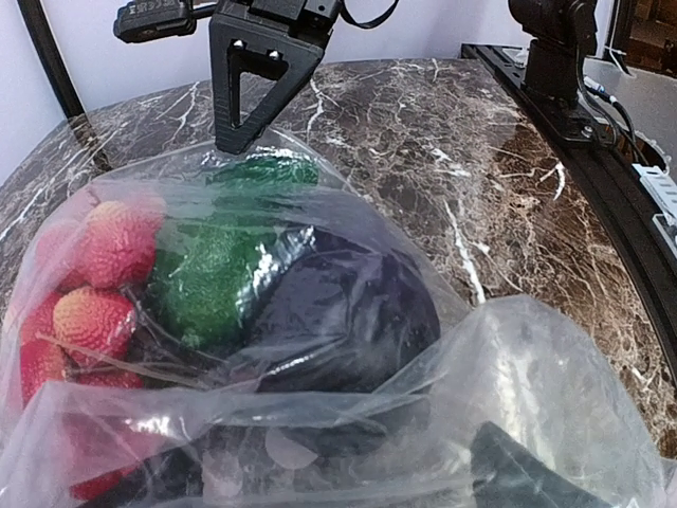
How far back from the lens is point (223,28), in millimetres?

165 mm

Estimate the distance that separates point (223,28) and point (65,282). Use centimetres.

15.3 cm

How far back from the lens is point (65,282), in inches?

5.5 in

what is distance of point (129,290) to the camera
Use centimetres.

14.3 cm

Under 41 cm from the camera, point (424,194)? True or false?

true

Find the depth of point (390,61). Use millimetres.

438 mm

